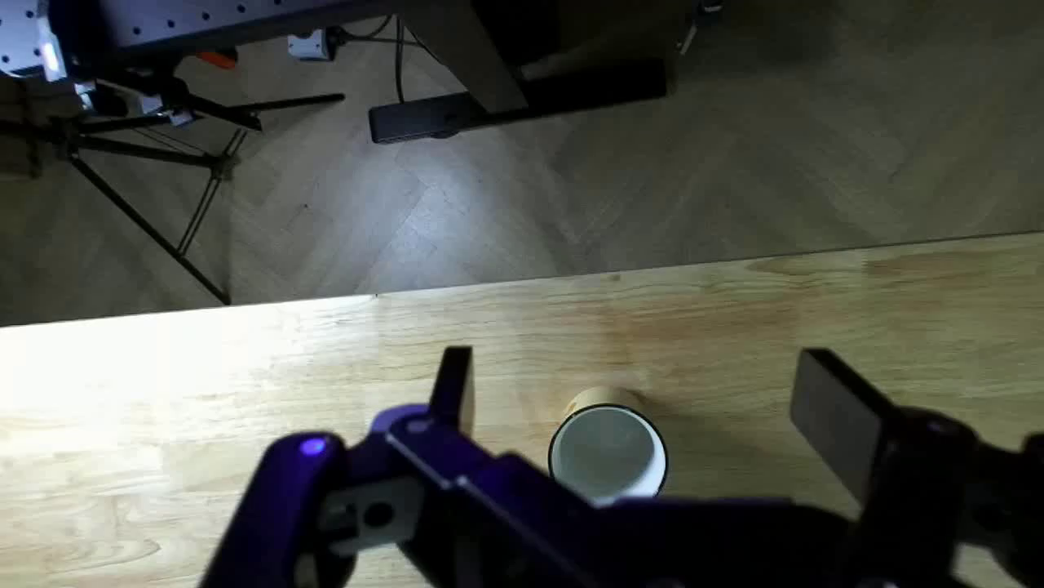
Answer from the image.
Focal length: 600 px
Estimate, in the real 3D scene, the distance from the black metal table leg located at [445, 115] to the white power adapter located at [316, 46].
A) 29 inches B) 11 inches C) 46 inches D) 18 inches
B

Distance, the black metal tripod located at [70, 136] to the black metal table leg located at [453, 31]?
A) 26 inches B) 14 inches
A

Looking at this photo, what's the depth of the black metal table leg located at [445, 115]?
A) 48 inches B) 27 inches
A

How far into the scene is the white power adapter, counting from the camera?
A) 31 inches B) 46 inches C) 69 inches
B

